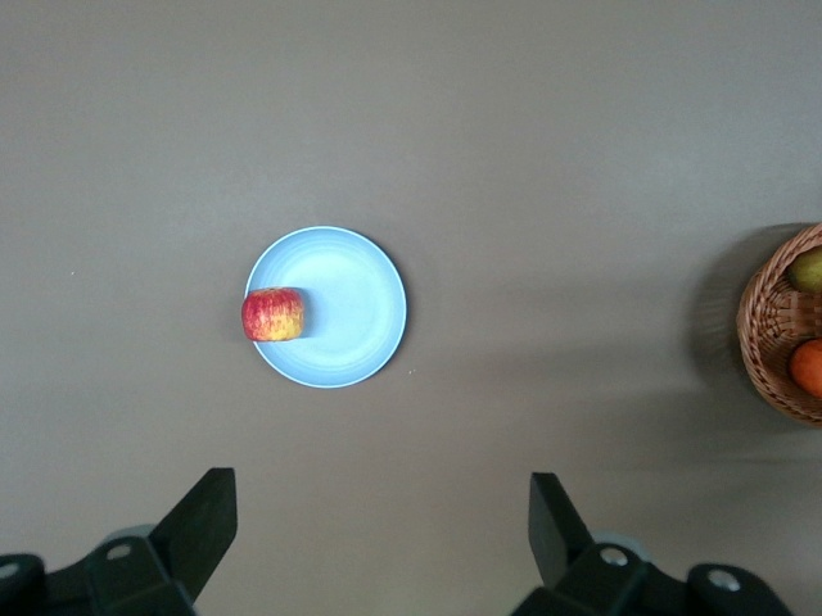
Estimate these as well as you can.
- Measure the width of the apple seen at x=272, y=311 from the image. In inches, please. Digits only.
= 2.7
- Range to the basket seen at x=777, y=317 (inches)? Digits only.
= 23.3
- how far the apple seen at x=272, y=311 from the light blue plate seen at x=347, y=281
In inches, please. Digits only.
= 4.1
